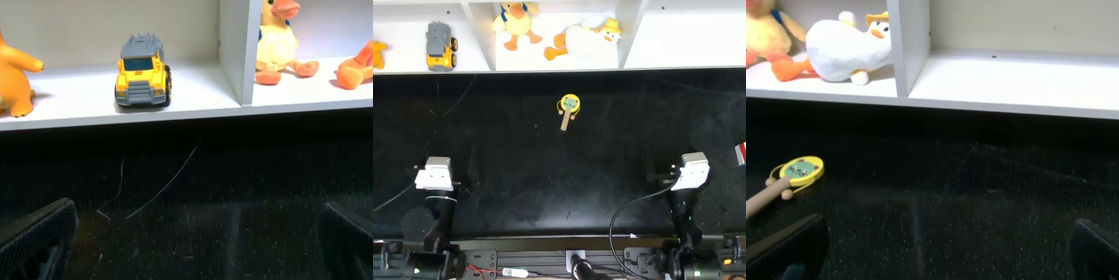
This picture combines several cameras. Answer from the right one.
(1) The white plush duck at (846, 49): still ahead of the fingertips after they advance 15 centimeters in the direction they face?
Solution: Yes
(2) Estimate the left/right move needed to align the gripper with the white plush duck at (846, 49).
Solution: 13.0 centimeters left
